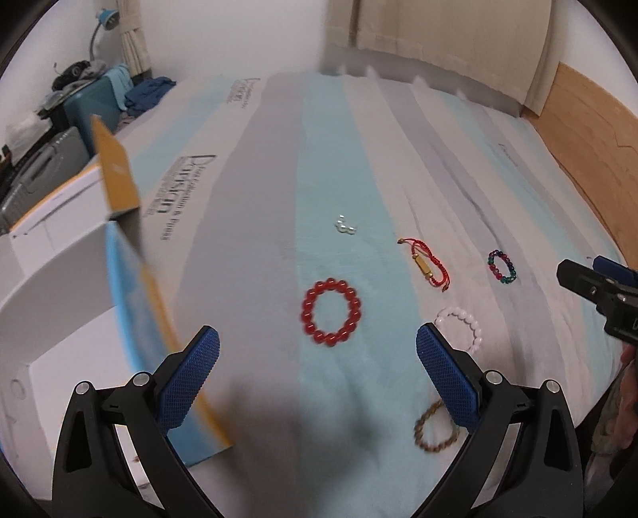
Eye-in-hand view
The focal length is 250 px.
Q: What's the z-distance of the blue-edged wall near column 132, row 303 from the camera? Give it in cm. Digits only.
A: 15.8
Q: What's the z-distance of the gold tube near column 422, row 264 from the camera? Give it in cm. Digits only.
A: 31.4
Q: What's the z-distance of the surface at column 493, row 283 from the camera? Give it in cm. Digits only.
A: 30.8
